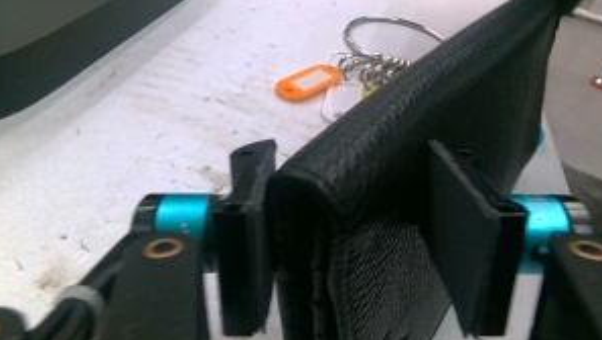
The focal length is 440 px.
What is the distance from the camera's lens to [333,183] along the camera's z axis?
0.076 meters

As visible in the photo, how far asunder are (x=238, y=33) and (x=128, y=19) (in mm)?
71

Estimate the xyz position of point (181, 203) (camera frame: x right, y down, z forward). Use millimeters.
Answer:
(-23, 6, 86)

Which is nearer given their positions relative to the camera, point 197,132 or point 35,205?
point 35,205

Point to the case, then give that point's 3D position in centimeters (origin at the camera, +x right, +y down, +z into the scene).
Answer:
(448, 102), at (3.7, -1.7, 10.8)

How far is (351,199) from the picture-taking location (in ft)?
0.253

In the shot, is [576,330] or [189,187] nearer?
[576,330]

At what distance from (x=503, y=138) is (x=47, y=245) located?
0.175 m

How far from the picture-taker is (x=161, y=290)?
0.061 meters

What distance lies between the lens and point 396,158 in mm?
89

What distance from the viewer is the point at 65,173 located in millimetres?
187

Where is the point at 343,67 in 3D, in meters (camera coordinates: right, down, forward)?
(0.028, -0.067, 0.287)

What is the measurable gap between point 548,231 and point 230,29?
0.272 m

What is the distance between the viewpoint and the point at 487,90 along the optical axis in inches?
5.31

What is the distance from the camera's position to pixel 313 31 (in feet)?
1.070

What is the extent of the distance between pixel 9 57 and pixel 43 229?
8.4 cm

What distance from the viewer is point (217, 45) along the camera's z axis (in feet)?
0.943

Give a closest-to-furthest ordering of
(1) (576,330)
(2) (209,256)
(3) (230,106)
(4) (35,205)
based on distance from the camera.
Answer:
(1) (576,330), (2) (209,256), (4) (35,205), (3) (230,106)

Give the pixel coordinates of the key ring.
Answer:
[390, 29]
